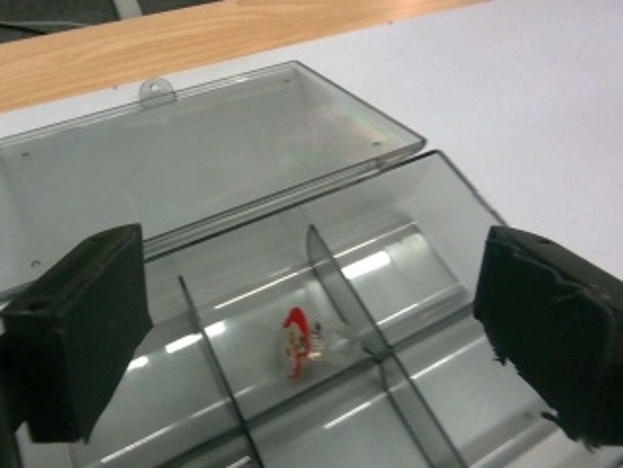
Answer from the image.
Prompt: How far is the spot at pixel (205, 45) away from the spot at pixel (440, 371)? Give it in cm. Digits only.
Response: 26

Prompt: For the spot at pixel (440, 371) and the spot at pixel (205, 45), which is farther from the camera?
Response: spot at pixel (205, 45)

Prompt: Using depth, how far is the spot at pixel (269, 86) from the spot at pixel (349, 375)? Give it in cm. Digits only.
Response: 18

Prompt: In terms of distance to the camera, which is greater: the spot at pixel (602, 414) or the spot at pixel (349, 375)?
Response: spot at pixel (349, 375)

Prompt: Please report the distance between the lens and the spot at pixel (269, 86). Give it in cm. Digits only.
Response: 26

